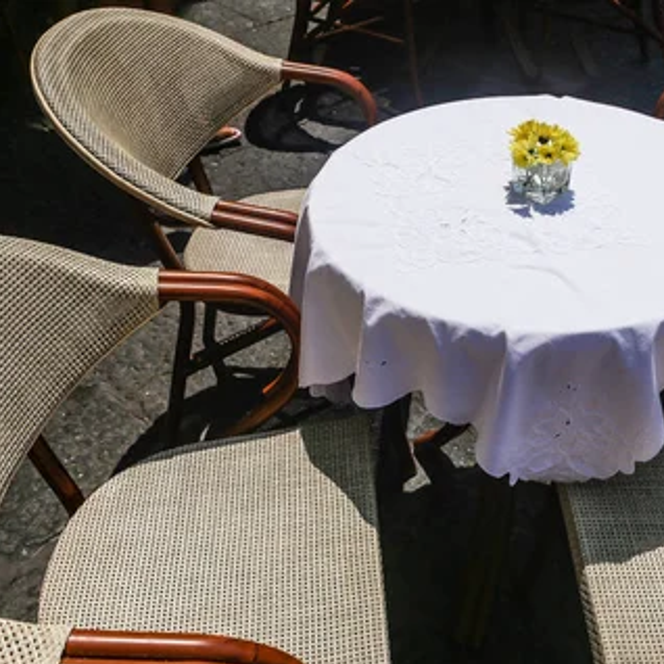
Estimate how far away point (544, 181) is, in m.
1.848
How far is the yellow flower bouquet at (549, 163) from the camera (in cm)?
183.5
